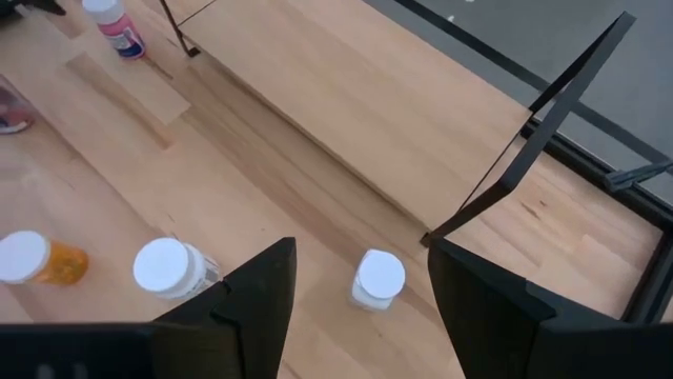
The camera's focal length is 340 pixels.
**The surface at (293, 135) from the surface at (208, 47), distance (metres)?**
I'd say 0.149 m.

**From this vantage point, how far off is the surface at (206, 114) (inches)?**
It's about 17.1 in away.

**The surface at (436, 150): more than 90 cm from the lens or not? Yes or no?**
No

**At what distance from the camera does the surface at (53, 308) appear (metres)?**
0.345 m, roughly.

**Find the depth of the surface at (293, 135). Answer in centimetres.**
Depth: 42.8 cm.

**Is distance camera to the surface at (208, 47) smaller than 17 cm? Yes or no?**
No

